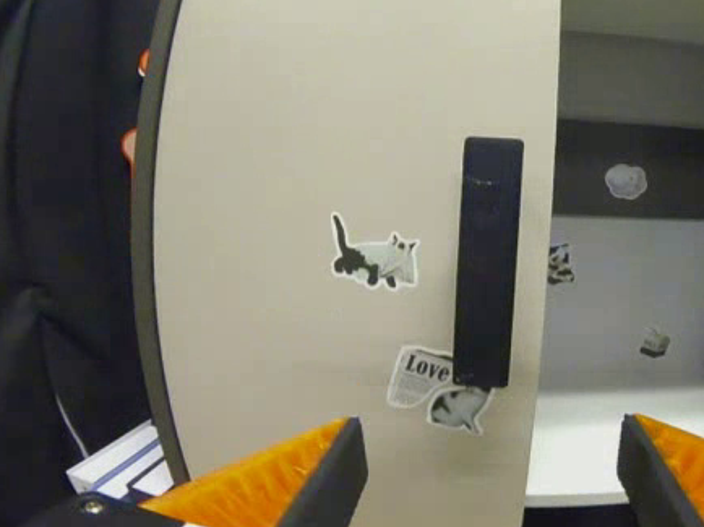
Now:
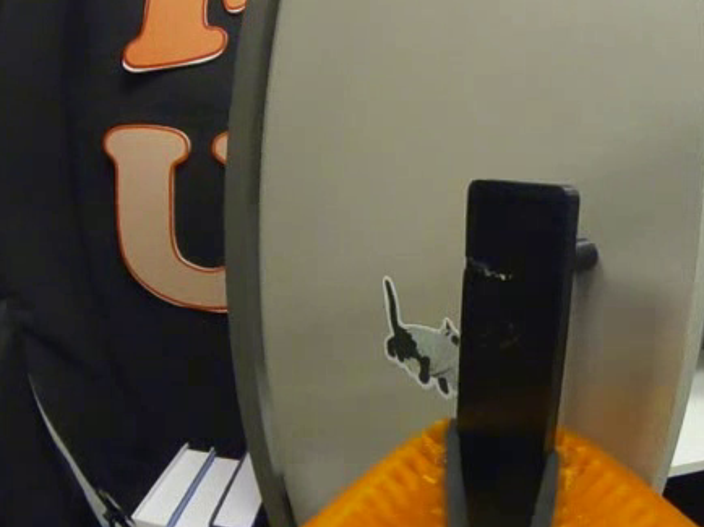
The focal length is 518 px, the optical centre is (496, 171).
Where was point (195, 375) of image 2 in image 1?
hidden
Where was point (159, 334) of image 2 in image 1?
hidden
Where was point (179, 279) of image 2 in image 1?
hidden
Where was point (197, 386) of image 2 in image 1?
hidden
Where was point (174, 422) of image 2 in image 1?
hidden
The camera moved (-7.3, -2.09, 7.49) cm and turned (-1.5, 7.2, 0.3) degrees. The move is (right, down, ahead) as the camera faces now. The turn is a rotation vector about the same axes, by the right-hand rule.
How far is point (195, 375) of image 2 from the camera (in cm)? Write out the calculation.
Same point in image 1: hidden, so can't triangulate
Depth ≈ 30.8 cm
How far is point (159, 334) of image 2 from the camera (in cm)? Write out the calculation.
Same point in image 1: hidden, so can't triangulate
Depth ≈ 30.2 cm
